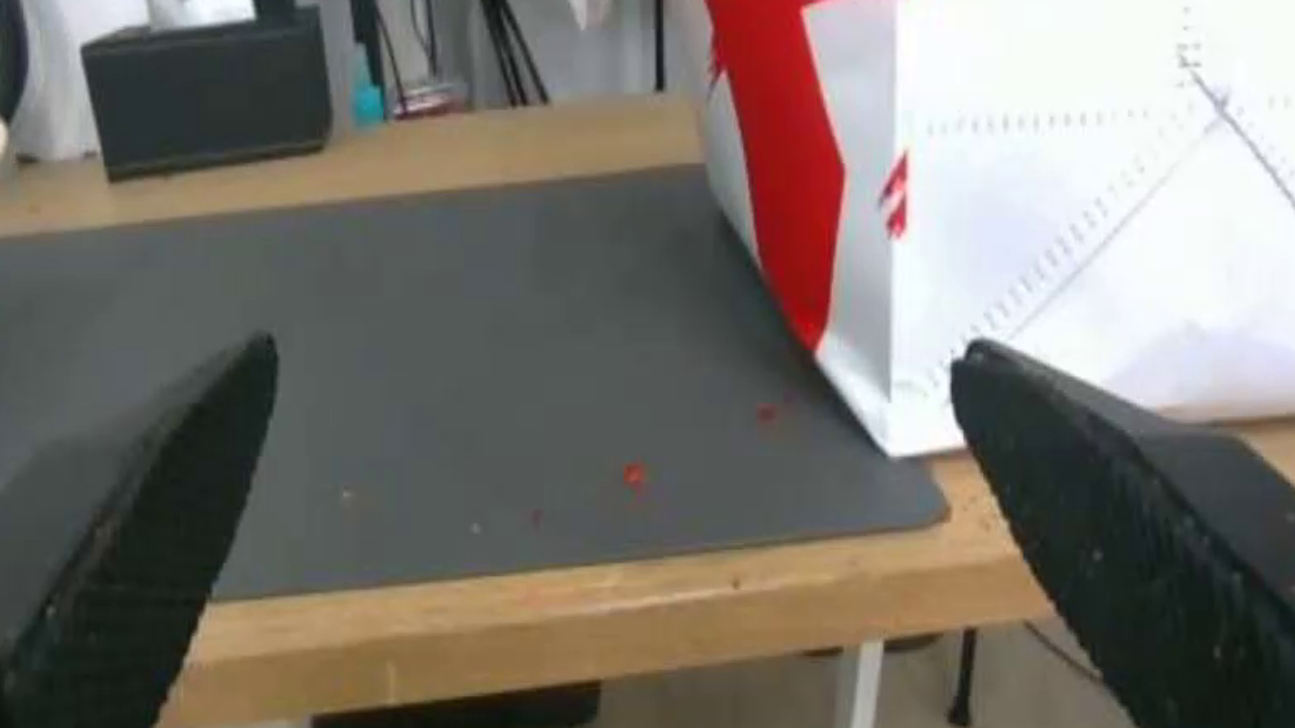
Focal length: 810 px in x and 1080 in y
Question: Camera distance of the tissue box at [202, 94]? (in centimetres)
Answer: 73.6 centimetres

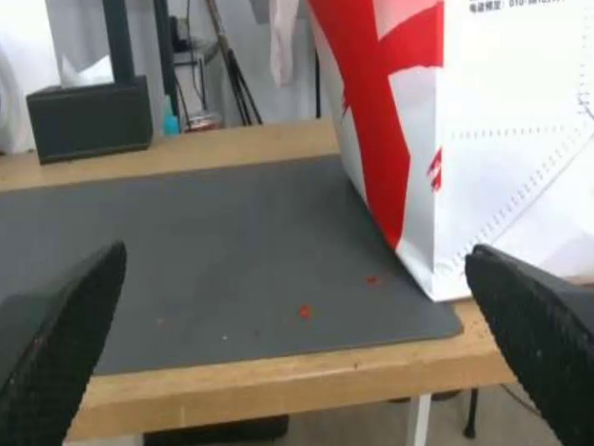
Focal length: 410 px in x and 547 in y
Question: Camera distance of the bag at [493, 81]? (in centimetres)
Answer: 26.2 centimetres

